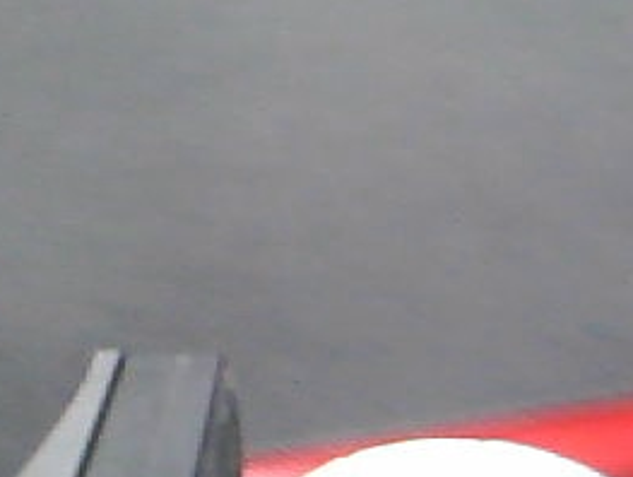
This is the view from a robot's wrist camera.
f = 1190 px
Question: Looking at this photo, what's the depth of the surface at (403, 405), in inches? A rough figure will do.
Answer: 19 inches

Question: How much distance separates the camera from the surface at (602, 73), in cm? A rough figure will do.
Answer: 73 centimetres

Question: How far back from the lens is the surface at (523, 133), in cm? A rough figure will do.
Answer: 67 centimetres

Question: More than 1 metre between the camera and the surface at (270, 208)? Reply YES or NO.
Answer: NO

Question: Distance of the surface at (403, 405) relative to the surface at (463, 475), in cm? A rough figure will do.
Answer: 40 centimetres

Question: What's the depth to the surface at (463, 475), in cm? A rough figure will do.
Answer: 10 centimetres

